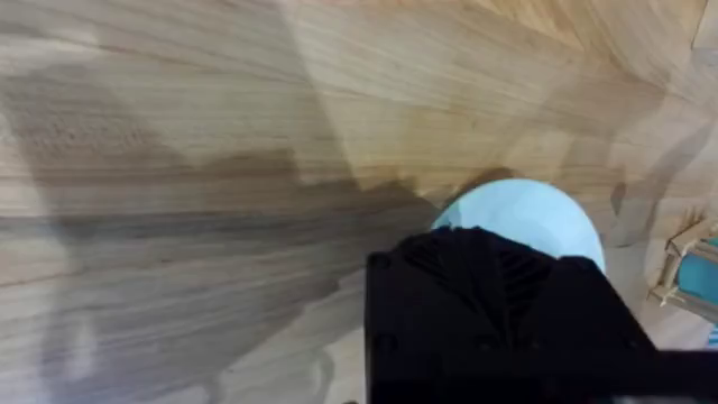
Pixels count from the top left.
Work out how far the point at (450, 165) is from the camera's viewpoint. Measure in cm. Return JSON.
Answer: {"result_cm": 19.9}
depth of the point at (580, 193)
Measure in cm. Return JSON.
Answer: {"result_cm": 29.3}
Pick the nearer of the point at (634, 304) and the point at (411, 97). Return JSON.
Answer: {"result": "point at (411, 97)"}
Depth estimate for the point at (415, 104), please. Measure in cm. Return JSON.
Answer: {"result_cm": 17.3}
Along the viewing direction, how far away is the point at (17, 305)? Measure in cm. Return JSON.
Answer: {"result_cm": 11.2}
